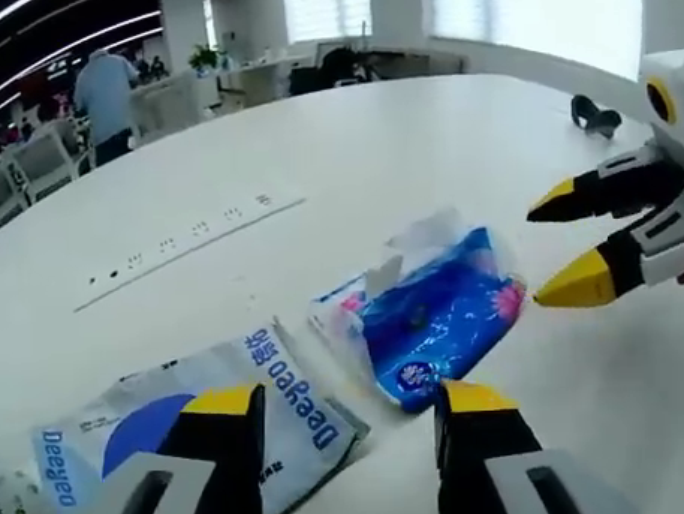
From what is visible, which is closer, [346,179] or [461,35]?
[346,179]

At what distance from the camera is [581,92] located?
135.6cm

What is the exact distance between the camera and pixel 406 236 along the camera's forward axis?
0.209m

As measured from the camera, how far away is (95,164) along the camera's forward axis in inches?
69.82

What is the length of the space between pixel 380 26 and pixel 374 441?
10.323 ft

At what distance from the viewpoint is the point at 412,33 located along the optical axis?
7.068ft

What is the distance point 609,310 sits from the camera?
197mm

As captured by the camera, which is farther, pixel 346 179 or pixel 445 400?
pixel 346 179

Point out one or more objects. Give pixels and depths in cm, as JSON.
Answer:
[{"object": "flush power strip", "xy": [189, 237], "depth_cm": 32.4}, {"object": "white table", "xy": [324, 153], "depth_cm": 47.1}, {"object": "blue tissue pack", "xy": [436, 310], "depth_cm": 20.2}, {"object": "blue disc", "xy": [142, 433], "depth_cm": 14.4}]

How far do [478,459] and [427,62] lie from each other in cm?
232.6

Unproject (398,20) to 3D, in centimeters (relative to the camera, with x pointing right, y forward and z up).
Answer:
(50.1, 216.9, 205.5)

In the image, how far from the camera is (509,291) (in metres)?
0.211

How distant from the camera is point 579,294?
5.34 inches

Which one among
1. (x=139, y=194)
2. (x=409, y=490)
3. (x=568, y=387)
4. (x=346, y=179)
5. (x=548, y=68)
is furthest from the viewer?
(x=548, y=68)

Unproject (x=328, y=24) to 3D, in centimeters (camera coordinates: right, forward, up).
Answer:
(-14.8, 290.5, 263.6)

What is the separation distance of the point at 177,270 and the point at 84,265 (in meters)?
0.164

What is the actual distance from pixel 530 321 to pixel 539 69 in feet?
7.122

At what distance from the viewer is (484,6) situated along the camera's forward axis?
1572mm
